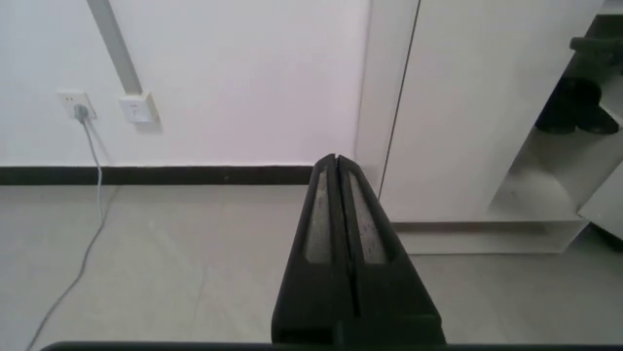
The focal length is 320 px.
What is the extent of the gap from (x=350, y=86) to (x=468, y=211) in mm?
347

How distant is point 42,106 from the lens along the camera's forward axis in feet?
2.30

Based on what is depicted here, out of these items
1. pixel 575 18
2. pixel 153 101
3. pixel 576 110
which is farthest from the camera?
pixel 153 101

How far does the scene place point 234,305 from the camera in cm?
61.8

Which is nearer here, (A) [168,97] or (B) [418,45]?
(B) [418,45]

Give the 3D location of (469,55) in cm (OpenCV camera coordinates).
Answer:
(20.7, -15.9, 40.5)

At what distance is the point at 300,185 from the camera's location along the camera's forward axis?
33.29 inches

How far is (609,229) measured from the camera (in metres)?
0.59

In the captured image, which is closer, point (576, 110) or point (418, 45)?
point (418, 45)

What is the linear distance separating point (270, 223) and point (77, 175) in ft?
1.70

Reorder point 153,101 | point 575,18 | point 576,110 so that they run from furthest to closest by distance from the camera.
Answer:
1. point 153,101
2. point 576,110
3. point 575,18

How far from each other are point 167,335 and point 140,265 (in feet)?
0.58

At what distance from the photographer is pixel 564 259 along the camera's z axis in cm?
70.7

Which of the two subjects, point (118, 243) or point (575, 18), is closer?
point (575, 18)

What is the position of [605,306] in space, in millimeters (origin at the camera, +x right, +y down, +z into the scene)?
(600, 257, 632)

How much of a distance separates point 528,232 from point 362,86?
1.689ft

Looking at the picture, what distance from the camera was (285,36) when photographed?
619 mm

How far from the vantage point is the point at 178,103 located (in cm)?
70.2

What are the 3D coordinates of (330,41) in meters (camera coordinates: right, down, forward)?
(0.044, -0.270, 0.626)

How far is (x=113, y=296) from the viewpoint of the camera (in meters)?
0.63

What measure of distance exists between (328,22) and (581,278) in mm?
753

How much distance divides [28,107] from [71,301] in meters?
0.43

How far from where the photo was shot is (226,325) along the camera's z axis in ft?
1.94
